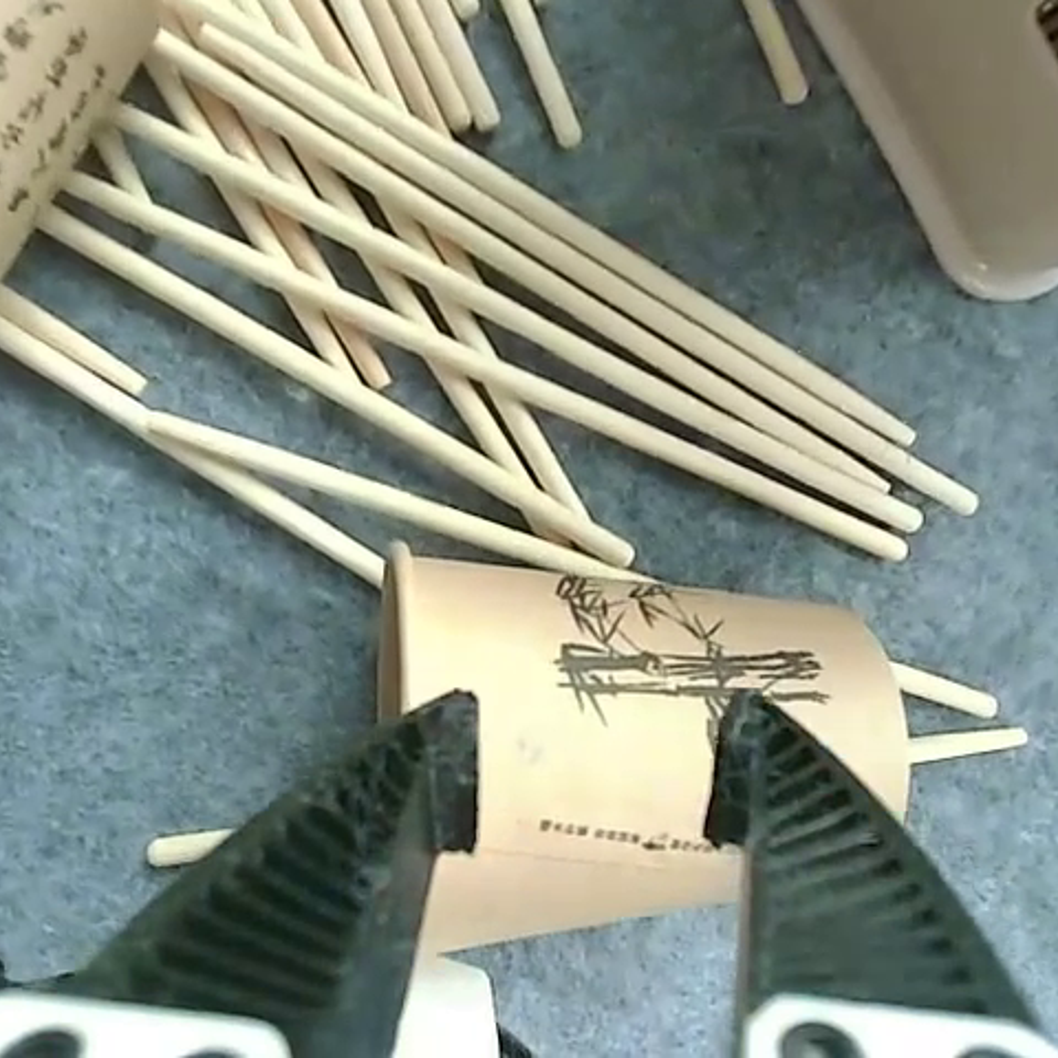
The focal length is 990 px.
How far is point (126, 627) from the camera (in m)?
0.206
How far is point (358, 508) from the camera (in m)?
0.210
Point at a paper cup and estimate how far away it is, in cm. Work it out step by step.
Pixel: (600, 682)
Edges: (619, 580), (676, 906)
Span in pixels = sqrt((676 - 619)^2 + (906 - 580)^2) = 331 px
Actual span ≈ 5.4 cm
Depth = focal length * actual span / span in pixels = 990 * 5.4 / 331 = 16.2 cm
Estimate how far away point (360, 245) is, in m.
0.201
